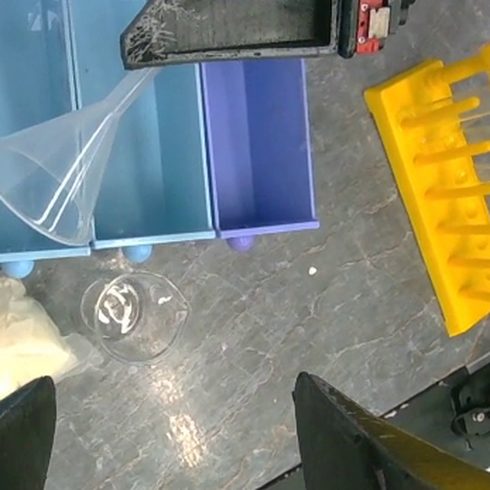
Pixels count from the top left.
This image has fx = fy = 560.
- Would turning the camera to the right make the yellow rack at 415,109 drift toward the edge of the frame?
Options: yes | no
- no
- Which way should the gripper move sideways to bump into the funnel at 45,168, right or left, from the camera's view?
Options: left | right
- left
